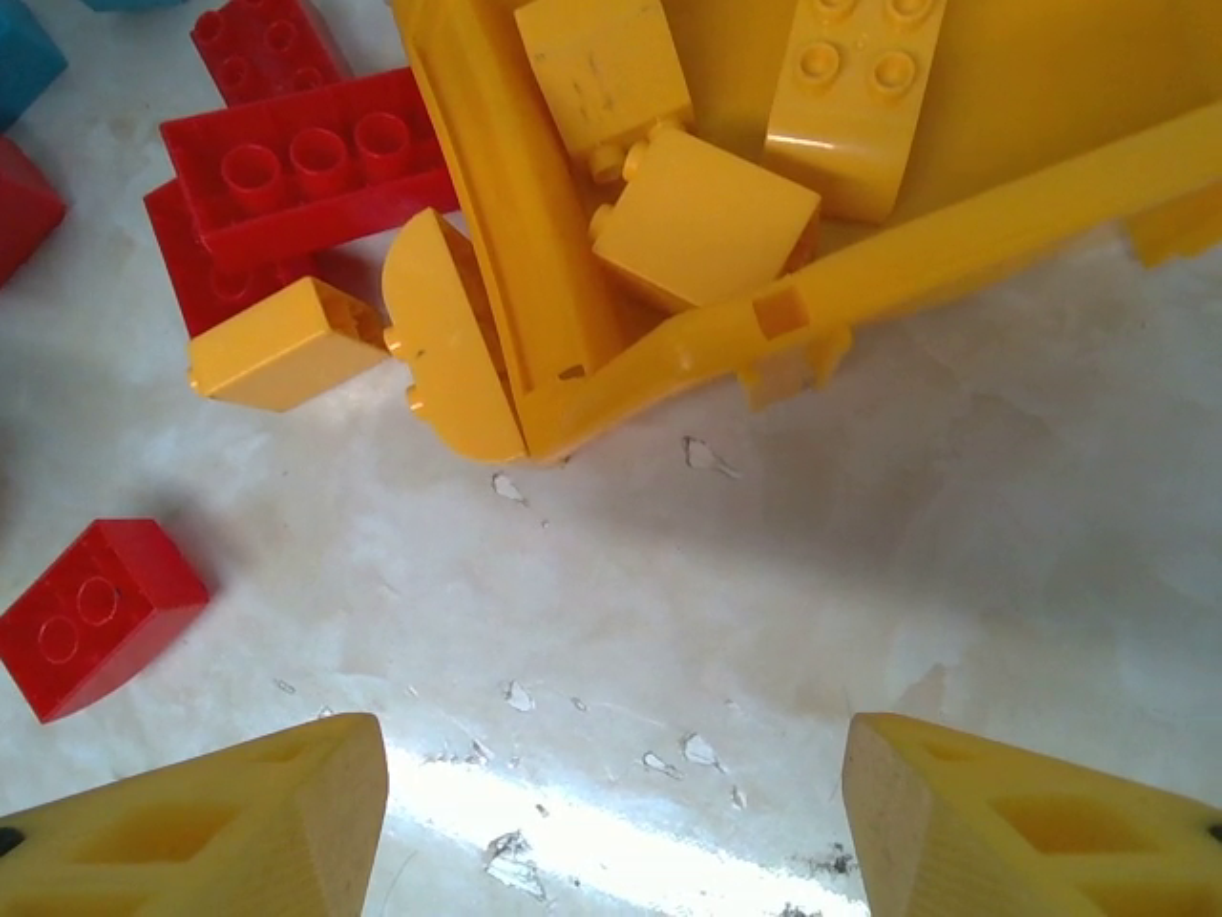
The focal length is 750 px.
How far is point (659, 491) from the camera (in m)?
0.191
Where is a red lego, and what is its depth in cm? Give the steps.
Position in the image: (121, 593)
Edges: (50, 568), (141, 669)
Size in pixels = sqrt((141 - 50)^2 + (669 - 568)^2) = 136 px
True size: about 3.6 cm
Depth = focal length * true size / size in pixels = 750 * 3.6 / 136 = 19.9 cm
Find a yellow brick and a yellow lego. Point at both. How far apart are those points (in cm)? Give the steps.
Yellow brick: at (860, 56), depth: about 16.3 cm
Yellow lego: at (308, 339), depth: about 17.9 cm
Difference across the image: about 14.0 cm
Depth difference = 17.9 - 16.3 = 1.6 cm
Total distance = sqrt(difference across the image^2 + depth difference^2) = sqrt(14.0^2 + 1.6^2) = 14.1 cm
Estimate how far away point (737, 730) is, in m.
0.183
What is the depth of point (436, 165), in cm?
19.0
